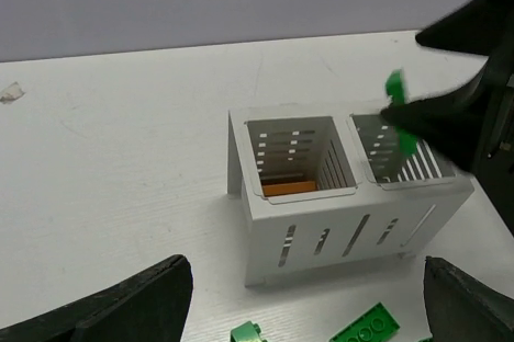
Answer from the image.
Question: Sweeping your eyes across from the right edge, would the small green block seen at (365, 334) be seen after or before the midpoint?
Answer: before

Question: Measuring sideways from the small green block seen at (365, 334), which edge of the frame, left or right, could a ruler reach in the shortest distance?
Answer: right

